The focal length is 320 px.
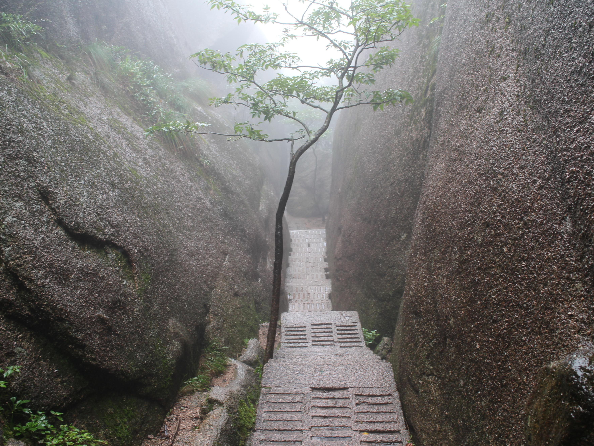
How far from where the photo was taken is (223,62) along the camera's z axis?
5.33 m

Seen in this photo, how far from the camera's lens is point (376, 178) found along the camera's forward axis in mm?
6907

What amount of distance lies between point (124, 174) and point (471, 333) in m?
4.51

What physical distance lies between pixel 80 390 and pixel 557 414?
3.46 m

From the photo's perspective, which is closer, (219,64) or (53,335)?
(53,335)

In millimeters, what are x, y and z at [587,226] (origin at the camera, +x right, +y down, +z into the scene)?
(1446, 17, 1579)

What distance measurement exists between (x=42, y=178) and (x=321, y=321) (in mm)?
4542

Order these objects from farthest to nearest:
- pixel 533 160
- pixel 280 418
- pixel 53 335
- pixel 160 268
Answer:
pixel 160 268 → pixel 280 418 → pixel 53 335 → pixel 533 160

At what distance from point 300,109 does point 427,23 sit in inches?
488

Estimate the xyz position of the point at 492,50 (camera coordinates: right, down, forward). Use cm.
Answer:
(176, -155, 286)

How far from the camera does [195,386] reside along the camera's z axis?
12.8 feet

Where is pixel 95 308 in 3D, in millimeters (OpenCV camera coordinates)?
(-1964, 834, 3141)

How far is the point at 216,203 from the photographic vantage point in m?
6.68

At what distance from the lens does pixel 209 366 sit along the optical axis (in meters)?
4.35

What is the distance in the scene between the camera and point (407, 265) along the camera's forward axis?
14.1ft

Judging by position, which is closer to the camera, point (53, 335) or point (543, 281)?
point (543, 281)

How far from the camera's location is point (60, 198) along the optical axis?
333cm

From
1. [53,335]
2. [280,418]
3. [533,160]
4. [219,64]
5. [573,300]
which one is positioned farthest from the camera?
[219,64]

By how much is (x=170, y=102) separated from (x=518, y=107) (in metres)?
7.54

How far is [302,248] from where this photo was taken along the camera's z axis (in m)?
11.4

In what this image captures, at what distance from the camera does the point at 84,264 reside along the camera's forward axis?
3243 millimetres

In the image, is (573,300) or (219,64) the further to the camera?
(219,64)

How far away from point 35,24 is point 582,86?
7.15 metres
